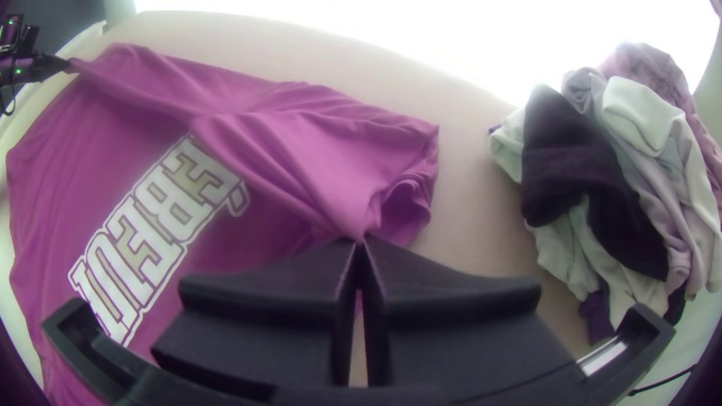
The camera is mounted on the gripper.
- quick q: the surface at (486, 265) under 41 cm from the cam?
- yes
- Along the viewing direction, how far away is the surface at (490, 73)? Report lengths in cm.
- 43.5 cm
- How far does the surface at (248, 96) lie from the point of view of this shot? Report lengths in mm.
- 227 mm
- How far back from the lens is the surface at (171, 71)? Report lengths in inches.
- 9.2 in
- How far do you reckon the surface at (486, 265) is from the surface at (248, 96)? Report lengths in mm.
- 263 mm
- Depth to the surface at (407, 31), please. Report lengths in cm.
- 45.8 cm
